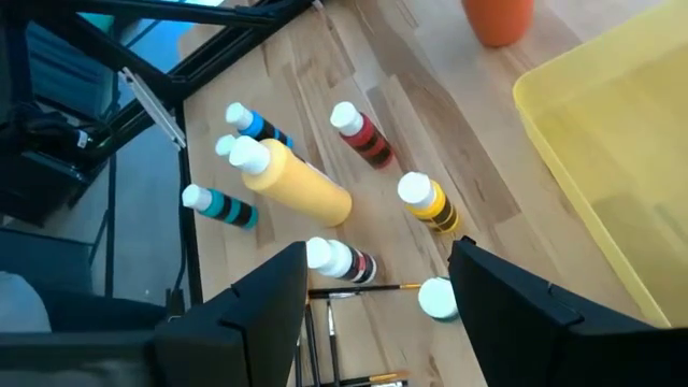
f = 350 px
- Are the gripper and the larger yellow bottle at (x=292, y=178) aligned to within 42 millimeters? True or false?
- false
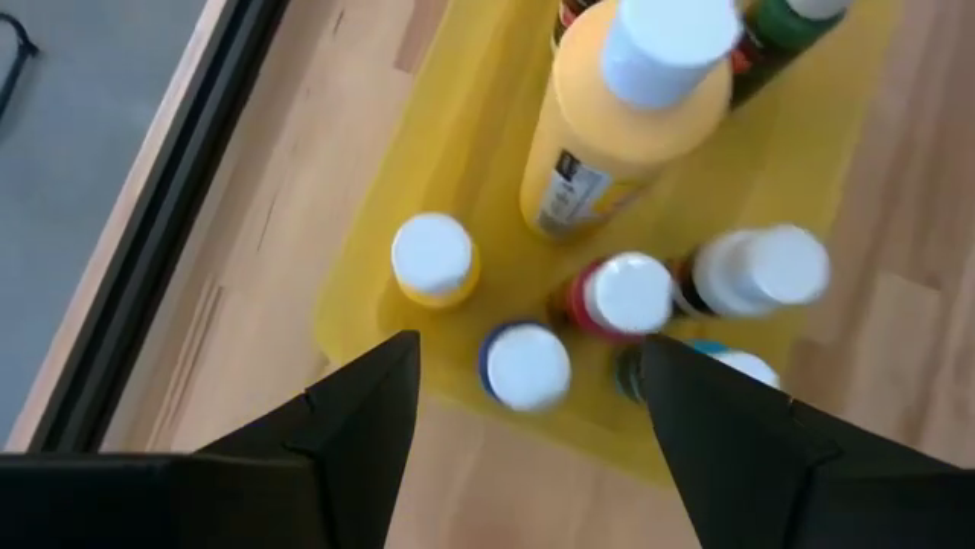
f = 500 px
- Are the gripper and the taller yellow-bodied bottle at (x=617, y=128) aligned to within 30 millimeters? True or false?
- false
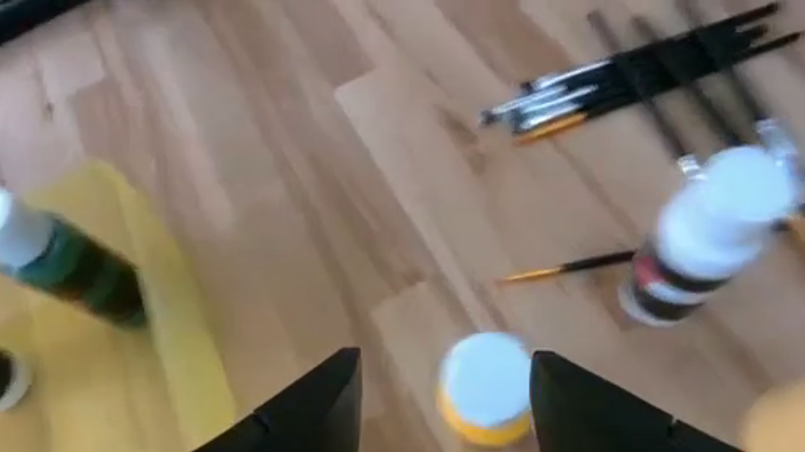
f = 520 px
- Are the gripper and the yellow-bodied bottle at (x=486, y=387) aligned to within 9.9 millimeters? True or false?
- false
